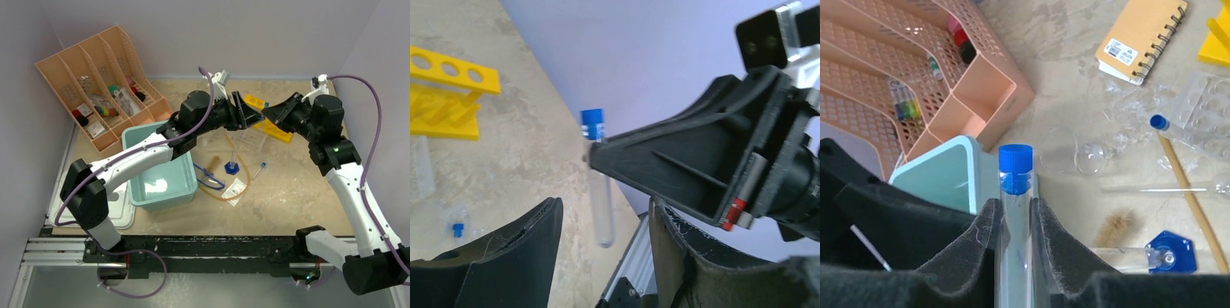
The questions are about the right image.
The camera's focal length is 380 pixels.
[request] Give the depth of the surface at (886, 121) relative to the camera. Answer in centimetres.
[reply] ~82.4 cm
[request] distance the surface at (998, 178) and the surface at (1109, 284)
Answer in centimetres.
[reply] ~44.5 cm
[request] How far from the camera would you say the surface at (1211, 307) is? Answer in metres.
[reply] ~0.032 m
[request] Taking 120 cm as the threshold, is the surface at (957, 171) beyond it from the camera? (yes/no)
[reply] no
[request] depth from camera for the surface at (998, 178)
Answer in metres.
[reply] ~0.476 m
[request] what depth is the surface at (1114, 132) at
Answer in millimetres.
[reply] ~487 mm
